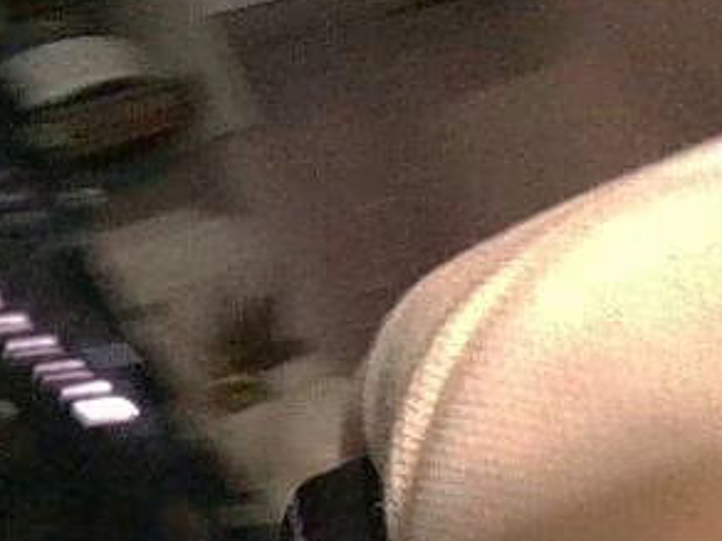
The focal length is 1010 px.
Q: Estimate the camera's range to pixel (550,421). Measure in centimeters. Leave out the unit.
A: 6.0
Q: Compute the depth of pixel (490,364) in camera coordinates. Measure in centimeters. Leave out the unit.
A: 6.4
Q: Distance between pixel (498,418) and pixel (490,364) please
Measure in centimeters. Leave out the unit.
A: 0.4
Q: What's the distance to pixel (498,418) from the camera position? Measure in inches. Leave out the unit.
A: 2.4
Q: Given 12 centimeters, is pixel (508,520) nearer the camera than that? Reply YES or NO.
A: YES.
